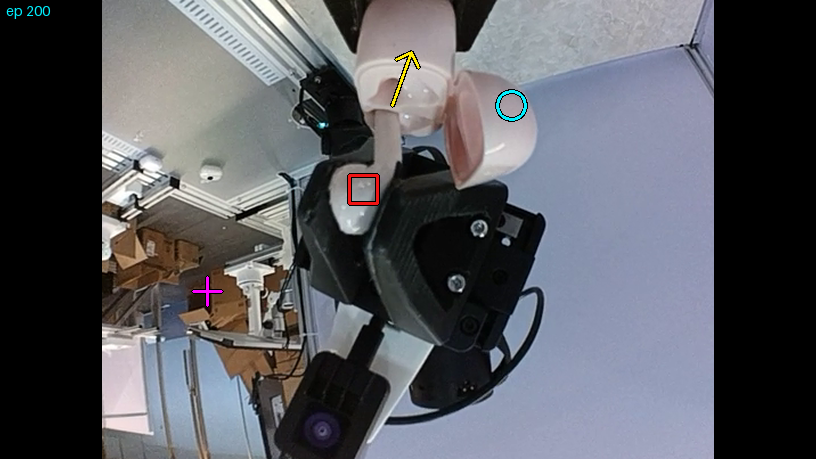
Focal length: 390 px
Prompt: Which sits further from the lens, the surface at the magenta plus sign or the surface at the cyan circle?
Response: The surface at the magenta plus sign

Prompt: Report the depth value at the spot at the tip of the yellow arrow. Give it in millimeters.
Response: 65 mm

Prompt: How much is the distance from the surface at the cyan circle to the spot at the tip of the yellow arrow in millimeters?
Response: 22 mm

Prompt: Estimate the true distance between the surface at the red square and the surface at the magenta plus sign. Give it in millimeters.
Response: 4641 mm

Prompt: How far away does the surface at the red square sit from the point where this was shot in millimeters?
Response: 80 mm

